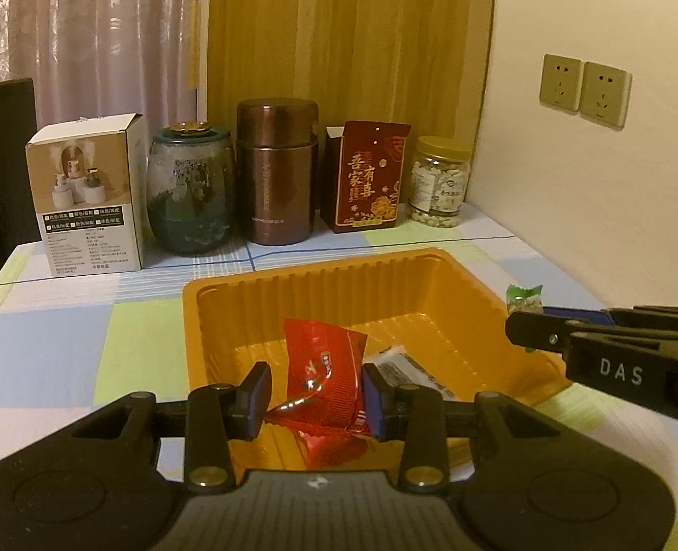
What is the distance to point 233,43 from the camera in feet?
1.40

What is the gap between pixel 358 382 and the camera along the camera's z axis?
14.5cm

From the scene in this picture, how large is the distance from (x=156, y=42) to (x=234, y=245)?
0.99 m

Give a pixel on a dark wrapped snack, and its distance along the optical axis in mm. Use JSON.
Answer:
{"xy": [405, 369], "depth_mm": 295}

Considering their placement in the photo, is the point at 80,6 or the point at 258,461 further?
the point at 80,6

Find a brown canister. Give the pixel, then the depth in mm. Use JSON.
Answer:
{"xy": [277, 171], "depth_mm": 458}

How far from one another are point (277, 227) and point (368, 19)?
357 mm

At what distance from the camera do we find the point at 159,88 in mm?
1043

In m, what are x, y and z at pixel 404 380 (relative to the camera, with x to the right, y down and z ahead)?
(0.053, 0.084, 0.286)

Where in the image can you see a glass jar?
(191, 191)

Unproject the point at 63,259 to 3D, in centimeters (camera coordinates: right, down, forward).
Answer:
(-34.3, -2.2, 36.9)

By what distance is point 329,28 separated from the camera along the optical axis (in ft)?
1.52

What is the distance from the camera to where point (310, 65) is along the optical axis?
48.6cm

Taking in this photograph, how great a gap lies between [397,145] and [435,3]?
0.29 metres

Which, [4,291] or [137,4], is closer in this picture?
[4,291]

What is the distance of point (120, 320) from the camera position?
33.6cm

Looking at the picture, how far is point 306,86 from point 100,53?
1.00 m

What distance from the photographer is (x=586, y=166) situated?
45.2 cm

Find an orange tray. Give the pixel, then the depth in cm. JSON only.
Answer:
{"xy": [316, 284], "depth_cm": 34.4}

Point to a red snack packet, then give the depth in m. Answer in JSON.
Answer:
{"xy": [327, 378], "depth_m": 0.143}

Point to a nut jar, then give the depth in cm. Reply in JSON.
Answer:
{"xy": [443, 181], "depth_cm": 56.1}

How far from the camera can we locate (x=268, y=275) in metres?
0.33
